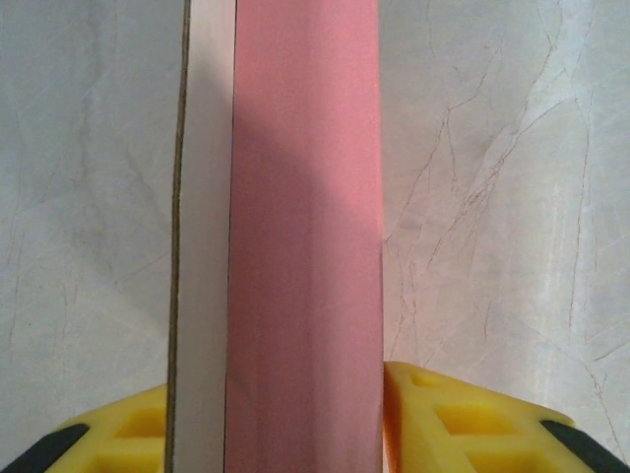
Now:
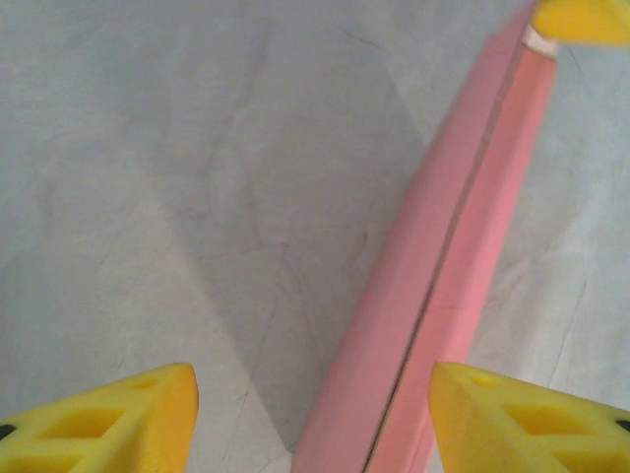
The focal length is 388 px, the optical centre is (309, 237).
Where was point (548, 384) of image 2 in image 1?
[574, 278]
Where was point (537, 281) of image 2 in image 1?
[525, 154]
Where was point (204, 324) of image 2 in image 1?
[145, 358]
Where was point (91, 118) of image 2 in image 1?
out of view
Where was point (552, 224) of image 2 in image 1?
[524, 72]
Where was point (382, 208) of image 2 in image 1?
hidden
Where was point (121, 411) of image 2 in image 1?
on the gripper
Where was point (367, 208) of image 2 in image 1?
hidden
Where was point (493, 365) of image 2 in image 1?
[499, 279]
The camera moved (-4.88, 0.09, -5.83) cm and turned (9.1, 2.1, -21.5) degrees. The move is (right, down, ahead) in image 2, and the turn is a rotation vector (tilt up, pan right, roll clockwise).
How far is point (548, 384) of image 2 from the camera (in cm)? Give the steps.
Match in image 1: (574, 278)
Lens distortion: small
With the camera's turn undone = (574, 278) rotated by (-9.1, -2.1, 21.5) degrees = (521, 434)
Parallax in y = 434 - 384 = 50 px
Pixels from centre = 434 - 237 = 197 px
Depth = (focal length * move down - pixels from centre * move ahead) / parallax = (388 * 0.09 - 197 * (-5.83)) / 50 = (34.92 - (-1148.51)) / 50 = 1183.43 / 50 = 23.7 cm
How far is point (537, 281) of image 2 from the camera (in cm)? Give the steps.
Match in image 1: (525, 154)
Lens distortion: small
With the camera's turn undone = (525, 154) rotated by (-9.1, -2.1, 21.5) degrees = (510, 296)
Parallax in x = 510 - 537 = -27 px
Pixels from centre = 510 - 309 = 201 px
Depth = (focal length * move right - pixels from centre * move ahead) / parallax = (388 * (-4.88) - 201 * (-5.83)) / (-27) = (-1893.44 - (-1171.83)) / (-27) = -721.61 / (-27) = 26.7 cm
